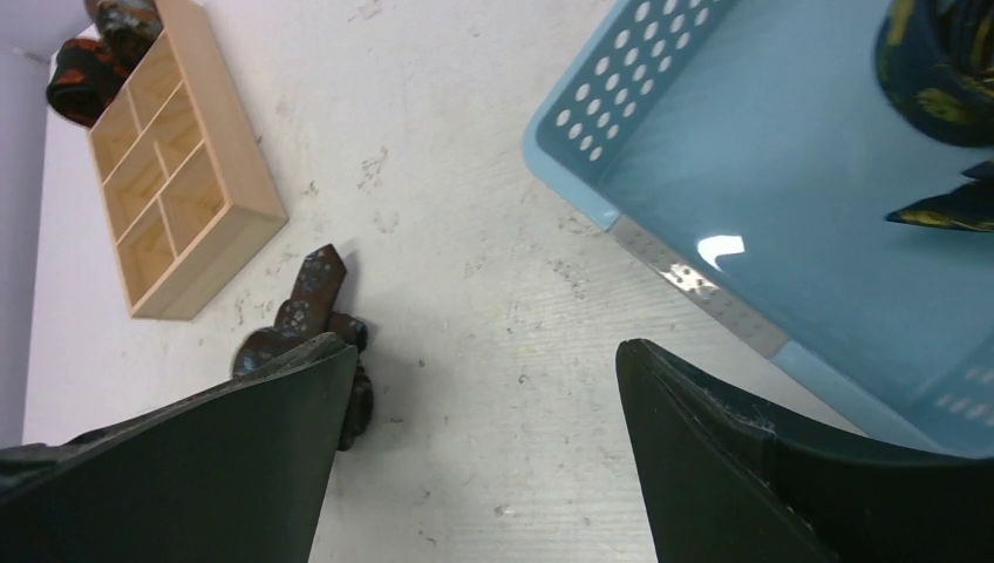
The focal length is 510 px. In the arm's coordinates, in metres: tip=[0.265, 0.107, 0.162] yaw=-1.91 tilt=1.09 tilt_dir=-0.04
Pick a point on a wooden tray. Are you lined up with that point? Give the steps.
Wooden tray: pixel (188, 190)
Spot straight below the gripper: (628, 347)
Error right in the image ≈ -0.376 m
Error up in the image ≈ 0.139 m
Image right, in the arm's axes = (cos(yaw), sin(yaw)) = (cos(-1.91), sin(-1.91)) = (-0.333, -0.943)
Image up, in the arm's axes = (-sin(yaw), cos(yaw)) = (0.943, -0.333)
Move = error right × image right + error up × image up = -0.376 × (-0.333, -0.943) + 0.139 × (0.943, -0.333) = (0.256, 0.308) m
Target = tip + move = (0.265, 0.107) + (0.256, 0.308) = (0.521, 0.415) m
Length of the move = √(0.256² + 0.308²) = 0.400 m
Lined up (within 0.02 m)? 0.400 ≥ 0.02, so no
